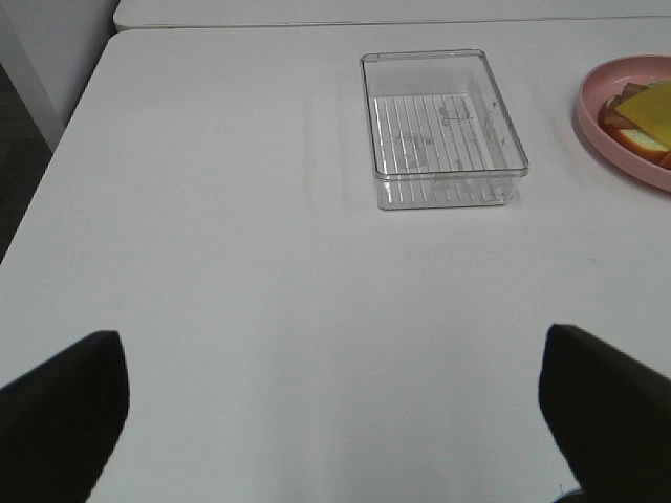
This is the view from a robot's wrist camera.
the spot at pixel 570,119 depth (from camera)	56.2 centimeters
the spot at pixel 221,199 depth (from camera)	49.1 centimeters
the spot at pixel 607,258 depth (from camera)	44.3 centimeters
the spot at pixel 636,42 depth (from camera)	65.6 centimeters
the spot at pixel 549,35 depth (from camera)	67.0 centimeters
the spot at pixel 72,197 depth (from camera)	49.4 centimeters
